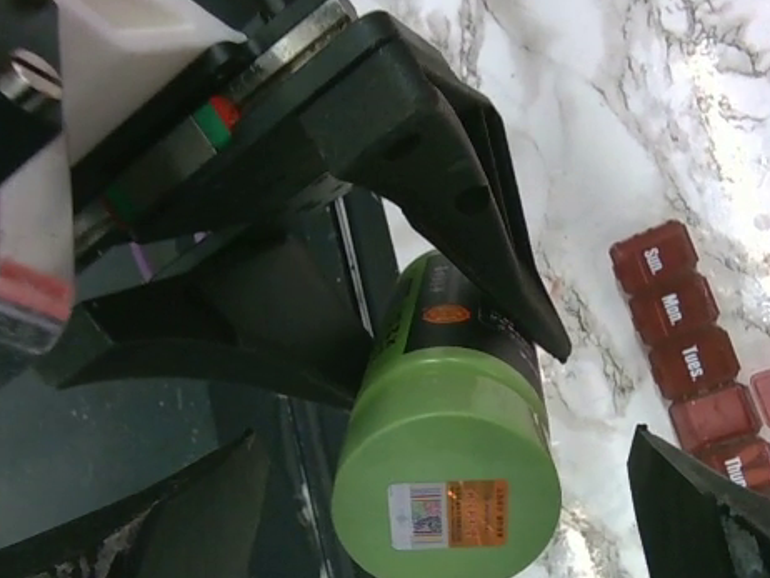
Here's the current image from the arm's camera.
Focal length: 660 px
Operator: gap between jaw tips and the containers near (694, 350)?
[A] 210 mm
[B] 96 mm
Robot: A
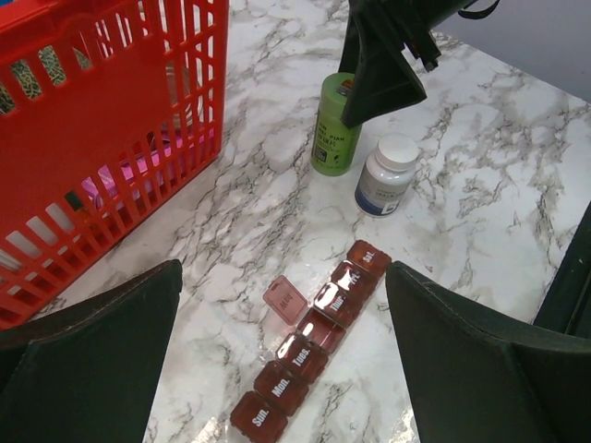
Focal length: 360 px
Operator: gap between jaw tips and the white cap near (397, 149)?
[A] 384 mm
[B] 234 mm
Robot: B
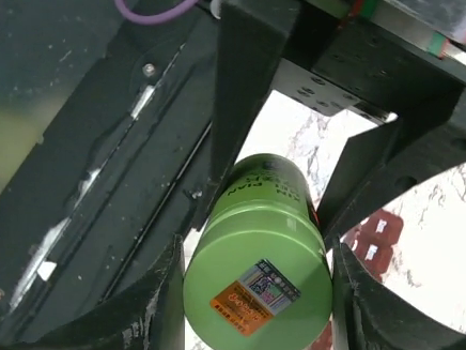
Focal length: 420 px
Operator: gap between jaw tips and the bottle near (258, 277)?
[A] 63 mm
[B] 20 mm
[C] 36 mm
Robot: B
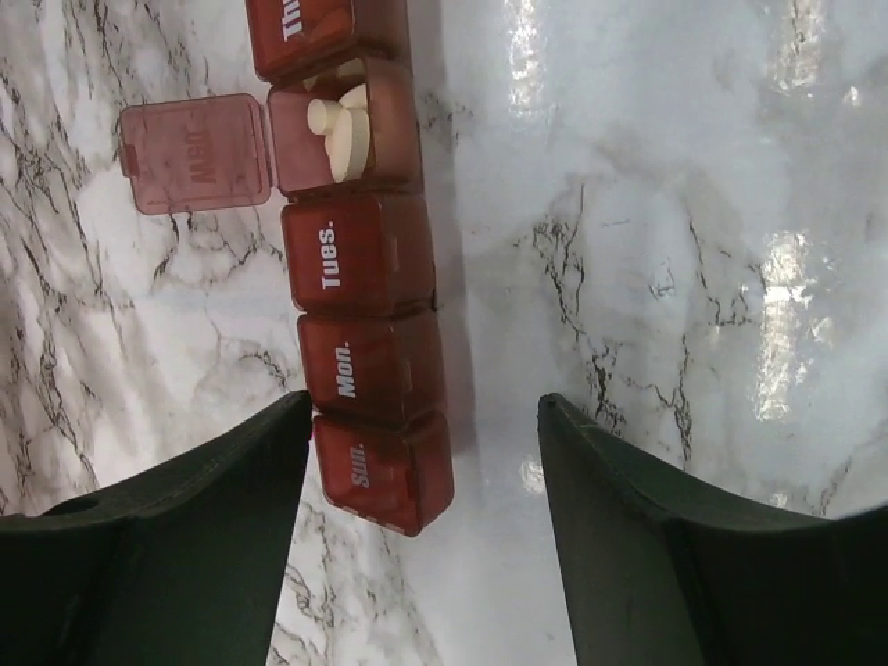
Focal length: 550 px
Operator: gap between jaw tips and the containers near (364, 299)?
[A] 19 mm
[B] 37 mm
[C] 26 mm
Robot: B
